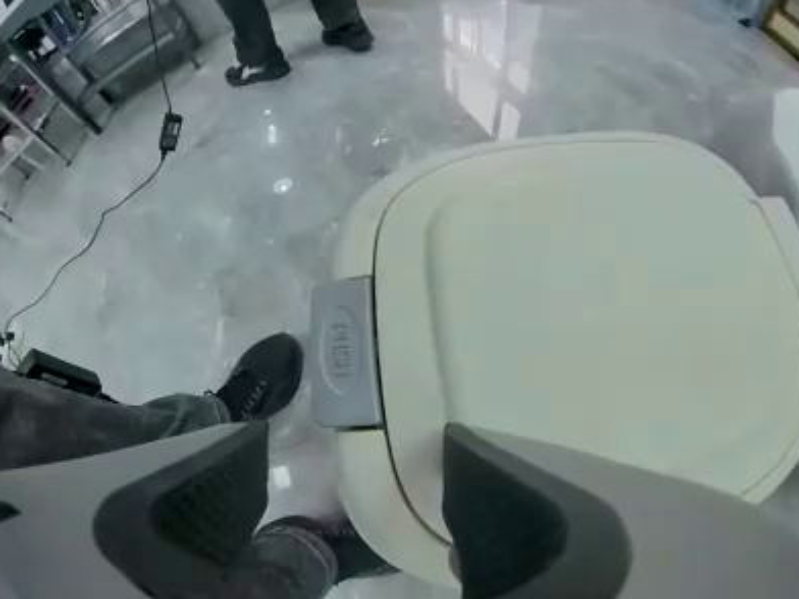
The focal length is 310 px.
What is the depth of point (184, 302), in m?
0.679
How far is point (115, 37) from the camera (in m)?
1.142
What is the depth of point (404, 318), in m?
0.116
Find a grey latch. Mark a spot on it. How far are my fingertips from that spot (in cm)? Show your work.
Where the fingertips would meet: pixel (337, 431), depth ≈ 10.7 cm
Grey latch: pixel (339, 351), depth ≈ 12.7 cm
Ahead = object depth - fingertip depth = 12.7 - 10.7 = 2.0 cm
Right of the fingertips ≈ 0.0 cm
Down from the fingertips ≈ -2.6 cm
Straight-line distance = sqrt(ahead^2 + right^2 + down^2) = sqrt(2.0^2 + 0.0^2 + (-2.6)^2) = 3.3 cm
